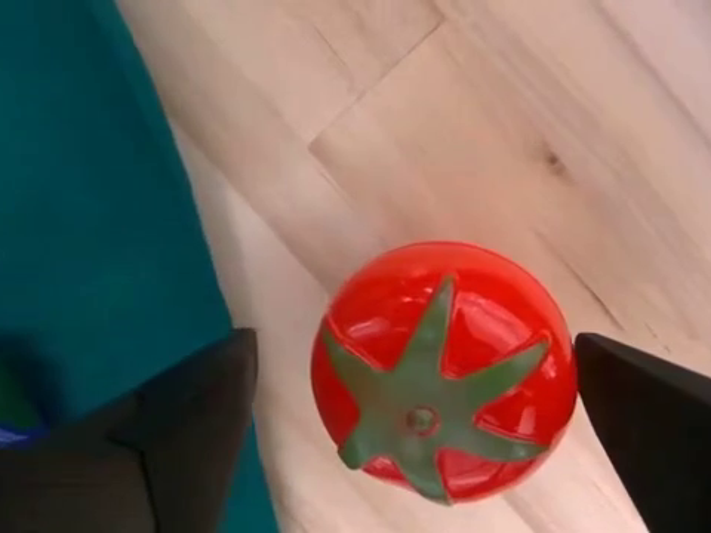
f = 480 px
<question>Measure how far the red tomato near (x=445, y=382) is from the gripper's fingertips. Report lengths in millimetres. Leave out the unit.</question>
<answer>22</answer>
